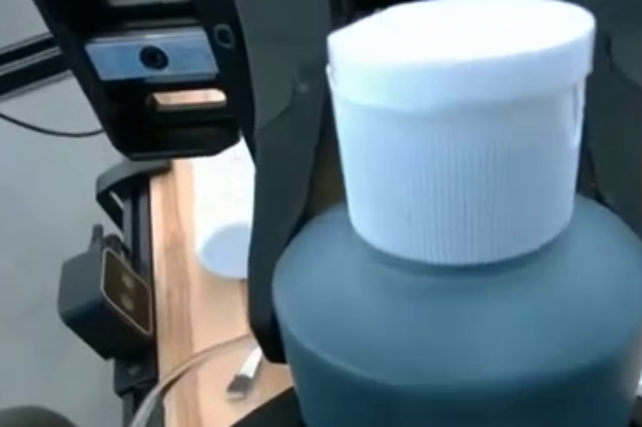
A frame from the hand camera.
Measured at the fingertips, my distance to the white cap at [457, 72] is 7.1 centimeters.
